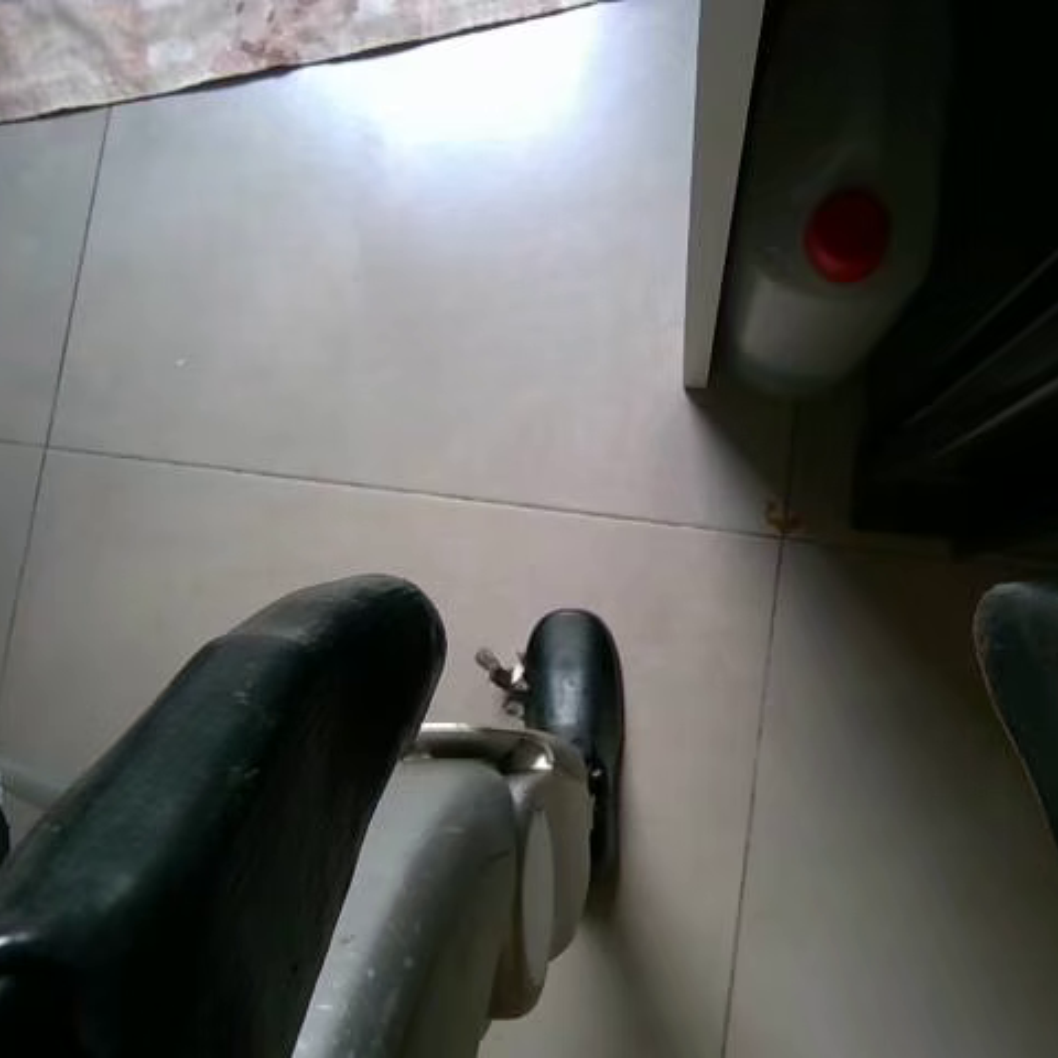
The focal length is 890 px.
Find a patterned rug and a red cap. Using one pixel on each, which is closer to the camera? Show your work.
Patterned rug: pixel (40, 56), depth: about 74.8 cm
Red cap: pixel (849, 230), depth: about 44.5 cm
Compare the depths: 44.5 < 74.8
Answer: red cap
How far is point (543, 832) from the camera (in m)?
0.350
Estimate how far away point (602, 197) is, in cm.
70.2
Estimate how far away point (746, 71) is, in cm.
24.9
